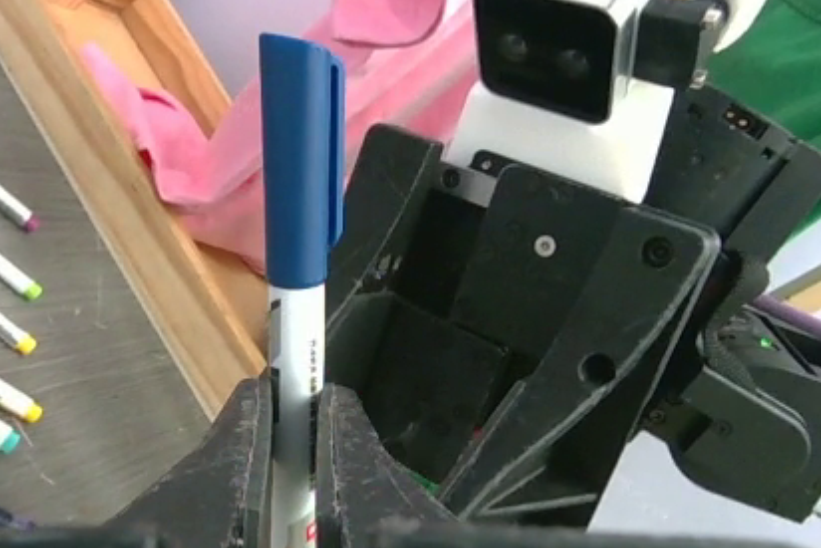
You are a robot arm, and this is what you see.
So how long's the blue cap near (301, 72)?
4.0 cm
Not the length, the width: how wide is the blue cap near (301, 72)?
1.4 cm
